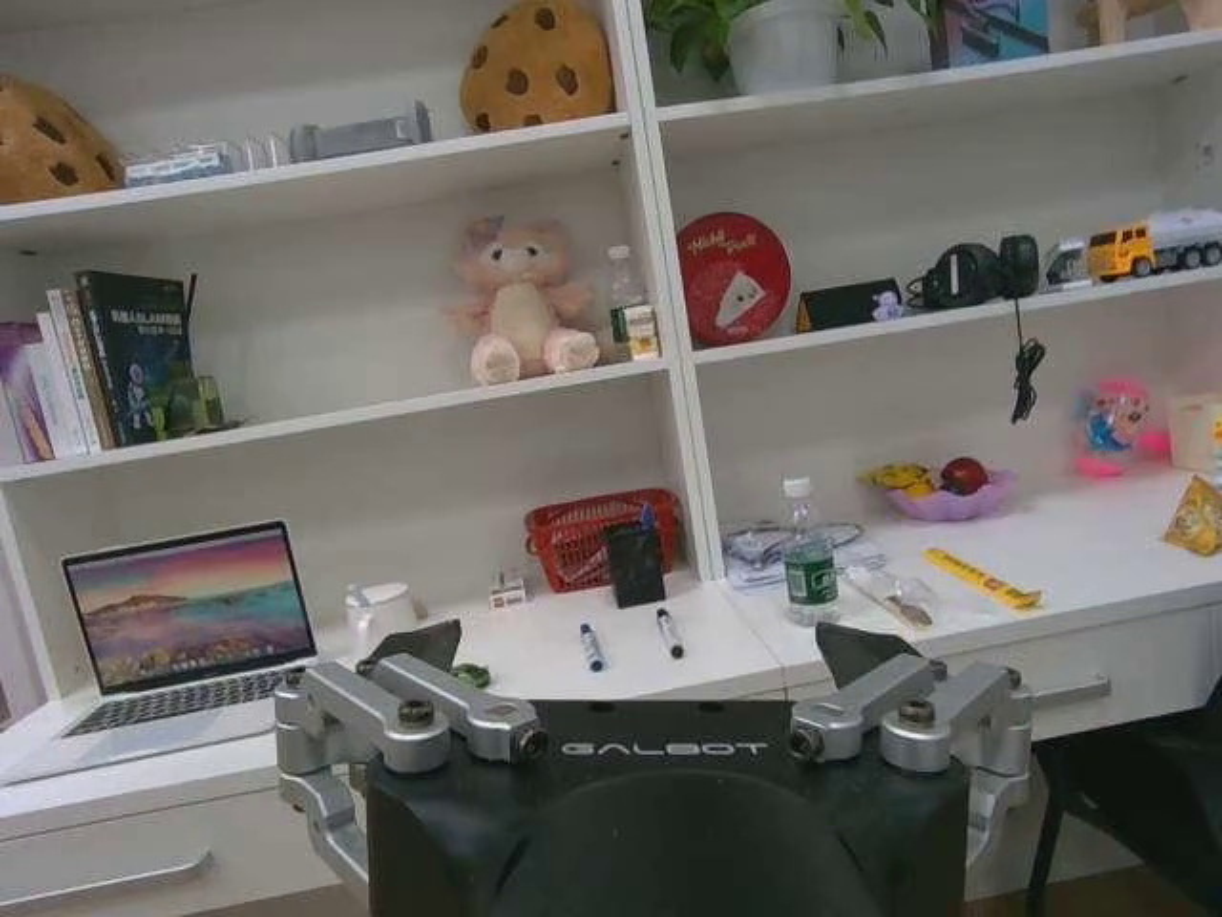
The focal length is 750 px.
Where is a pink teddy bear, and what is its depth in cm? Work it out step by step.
Pixel: (516, 266)
Edges: (463, 306), (587, 284)
Size in pixels = sqrt((587 - 463)^2 + (306 - 284)^2) = 126 px
Actual size ≈ 20.1 cm
Depth = focal length * actual size / size in pixels = 750 * 20.1 / 126 = 119.6 cm
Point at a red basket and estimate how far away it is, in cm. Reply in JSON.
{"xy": [566, 543], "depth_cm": 117.6}
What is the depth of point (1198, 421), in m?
1.264
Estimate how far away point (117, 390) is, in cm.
108.6
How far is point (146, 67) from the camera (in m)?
1.199
